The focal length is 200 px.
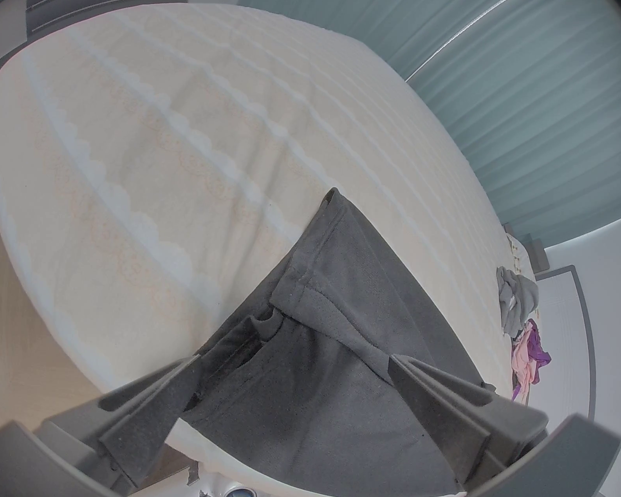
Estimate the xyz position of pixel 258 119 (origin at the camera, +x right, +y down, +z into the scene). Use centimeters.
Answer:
(-4.9, -12.9, 18.0)

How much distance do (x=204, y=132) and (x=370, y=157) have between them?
8.39 inches

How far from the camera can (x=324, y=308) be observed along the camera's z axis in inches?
5.67

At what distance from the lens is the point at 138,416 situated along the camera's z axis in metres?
0.035

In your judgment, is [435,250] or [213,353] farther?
[435,250]

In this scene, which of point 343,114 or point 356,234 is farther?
point 343,114

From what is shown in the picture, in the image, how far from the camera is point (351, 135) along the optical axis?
26.2 cm

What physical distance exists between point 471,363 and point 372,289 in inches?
10.15

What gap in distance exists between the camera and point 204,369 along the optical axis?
9.1 centimetres

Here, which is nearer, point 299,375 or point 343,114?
point 299,375

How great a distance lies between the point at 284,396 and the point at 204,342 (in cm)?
6.2

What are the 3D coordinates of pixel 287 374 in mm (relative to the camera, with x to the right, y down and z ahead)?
(-14, 82, 118)

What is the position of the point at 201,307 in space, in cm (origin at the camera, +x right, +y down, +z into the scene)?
(-6.3, 3.4, 10.5)

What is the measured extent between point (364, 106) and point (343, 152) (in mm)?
193

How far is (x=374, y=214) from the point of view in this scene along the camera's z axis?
0.734 feet

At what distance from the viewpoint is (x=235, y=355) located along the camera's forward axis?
105 mm

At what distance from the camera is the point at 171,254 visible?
0.105m

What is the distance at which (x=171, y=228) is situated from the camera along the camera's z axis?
109 millimetres

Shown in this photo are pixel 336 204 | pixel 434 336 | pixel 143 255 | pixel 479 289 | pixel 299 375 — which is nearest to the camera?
pixel 143 255

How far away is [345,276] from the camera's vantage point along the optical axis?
16.7 centimetres

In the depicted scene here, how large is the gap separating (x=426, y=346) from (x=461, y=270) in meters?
0.215

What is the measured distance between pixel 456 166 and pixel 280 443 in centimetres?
88.1

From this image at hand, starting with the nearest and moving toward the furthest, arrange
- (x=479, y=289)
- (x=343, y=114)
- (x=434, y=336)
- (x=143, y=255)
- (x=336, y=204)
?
(x=143, y=255) < (x=336, y=204) < (x=434, y=336) < (x=343, y=114) < (x=479, y=289)
